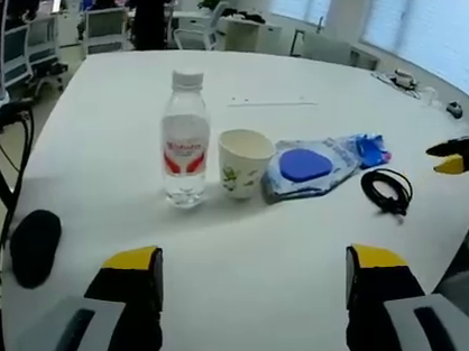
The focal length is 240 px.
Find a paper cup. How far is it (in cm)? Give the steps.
Location: (246, 150)
Endpoints: (246, 130), (246, 197)
Span in pixels = 197 − 130 = 67 px
Physical span ≈ 9.2 cm
Depth = focal length × physical span / span in pixels = 240 × 9.2 / 67 = 33.0 cm
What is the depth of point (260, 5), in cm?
430.1
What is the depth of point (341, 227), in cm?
31.1
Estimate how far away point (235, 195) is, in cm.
31.9
